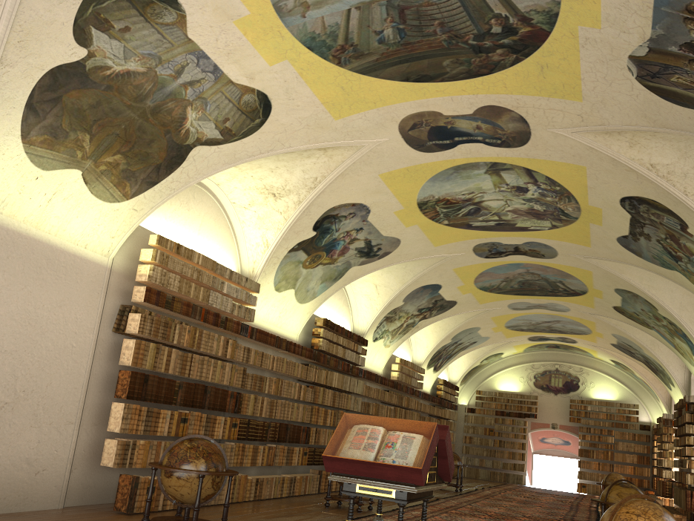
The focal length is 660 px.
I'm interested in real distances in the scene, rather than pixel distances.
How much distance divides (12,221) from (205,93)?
11.4ft

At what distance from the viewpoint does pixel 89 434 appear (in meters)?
11.1

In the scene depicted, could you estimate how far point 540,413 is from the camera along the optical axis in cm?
3655

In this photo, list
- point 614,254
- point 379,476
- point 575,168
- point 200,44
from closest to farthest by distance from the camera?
point 379,476, point 200,44, point 575,168, point 614,254

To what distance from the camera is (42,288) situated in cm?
1008

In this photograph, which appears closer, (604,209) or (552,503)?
(604,209)

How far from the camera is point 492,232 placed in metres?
18.2

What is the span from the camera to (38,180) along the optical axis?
31.8ft

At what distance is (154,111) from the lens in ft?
33.8

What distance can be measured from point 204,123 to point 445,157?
5202 millimetres

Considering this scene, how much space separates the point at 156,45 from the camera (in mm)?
9264

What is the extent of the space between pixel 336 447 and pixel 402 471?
2.94ft

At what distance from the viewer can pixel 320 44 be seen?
10.0m

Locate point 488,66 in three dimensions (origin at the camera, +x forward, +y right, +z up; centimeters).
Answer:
(1030, 219, 300)

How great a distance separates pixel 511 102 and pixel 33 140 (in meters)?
7.52

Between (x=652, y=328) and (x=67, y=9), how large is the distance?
2050cm

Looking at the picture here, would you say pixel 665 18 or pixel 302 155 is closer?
pixel 665 18

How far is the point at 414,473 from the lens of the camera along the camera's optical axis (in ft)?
24.7

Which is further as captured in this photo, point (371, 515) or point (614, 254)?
point (614, 254)

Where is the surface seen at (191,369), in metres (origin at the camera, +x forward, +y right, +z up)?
(12.80, -3.05, -2.13)

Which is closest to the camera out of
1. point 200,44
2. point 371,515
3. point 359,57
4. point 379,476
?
point 379,476

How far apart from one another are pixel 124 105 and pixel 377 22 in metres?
3.95

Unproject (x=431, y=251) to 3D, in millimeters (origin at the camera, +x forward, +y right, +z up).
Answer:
(19450, 2481, 249)
